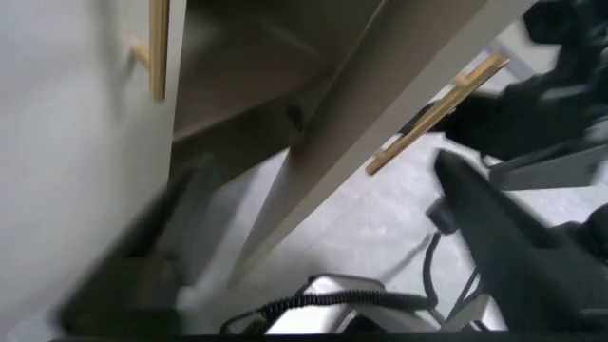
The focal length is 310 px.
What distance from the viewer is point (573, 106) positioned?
21.4cm

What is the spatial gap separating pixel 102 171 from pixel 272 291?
0.540 metres

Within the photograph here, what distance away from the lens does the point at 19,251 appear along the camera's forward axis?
1.054 feet

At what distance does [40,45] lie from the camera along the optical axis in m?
0.173

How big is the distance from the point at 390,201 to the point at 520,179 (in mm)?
913

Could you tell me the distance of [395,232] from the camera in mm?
1020

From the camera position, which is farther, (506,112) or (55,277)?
(55,277)

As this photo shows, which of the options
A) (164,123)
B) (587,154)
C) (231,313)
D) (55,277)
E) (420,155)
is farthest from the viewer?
(420,155)

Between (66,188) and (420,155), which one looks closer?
(66,188)

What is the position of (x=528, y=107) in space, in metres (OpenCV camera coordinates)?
(0.172, -0.051, 0.233)

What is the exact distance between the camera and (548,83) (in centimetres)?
23.1

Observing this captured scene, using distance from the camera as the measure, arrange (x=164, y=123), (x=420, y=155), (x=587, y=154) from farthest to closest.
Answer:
(x=420, y=155) > (x=164, y=123) > (x=587, y=154)

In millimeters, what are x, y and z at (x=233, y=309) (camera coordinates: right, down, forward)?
(-158, 304, 696)

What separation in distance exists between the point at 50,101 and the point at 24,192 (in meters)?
0.103

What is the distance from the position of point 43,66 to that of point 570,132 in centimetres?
34.9

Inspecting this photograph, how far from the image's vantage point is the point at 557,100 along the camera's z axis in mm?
220

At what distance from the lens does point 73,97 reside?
216mm

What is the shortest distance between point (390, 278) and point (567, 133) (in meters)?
0.793

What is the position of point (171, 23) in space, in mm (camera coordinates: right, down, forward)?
(-99, -114, 232)

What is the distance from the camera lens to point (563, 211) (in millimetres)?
1484

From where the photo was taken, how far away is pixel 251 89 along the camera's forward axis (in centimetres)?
50.9

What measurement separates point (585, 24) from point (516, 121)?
7.2 centimetres
